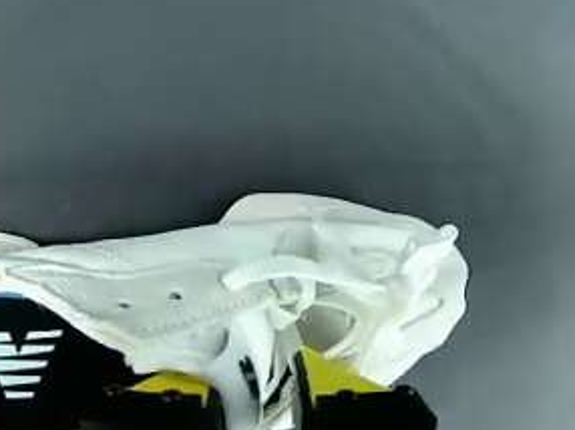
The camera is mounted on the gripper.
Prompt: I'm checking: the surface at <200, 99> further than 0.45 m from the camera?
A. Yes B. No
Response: B

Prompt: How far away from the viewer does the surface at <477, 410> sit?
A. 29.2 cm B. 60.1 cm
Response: A

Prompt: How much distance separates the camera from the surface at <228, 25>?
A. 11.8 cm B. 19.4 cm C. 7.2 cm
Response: B

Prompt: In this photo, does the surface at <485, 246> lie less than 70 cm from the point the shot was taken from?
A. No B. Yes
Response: B

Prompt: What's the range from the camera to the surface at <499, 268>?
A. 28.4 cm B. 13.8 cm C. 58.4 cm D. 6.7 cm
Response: A

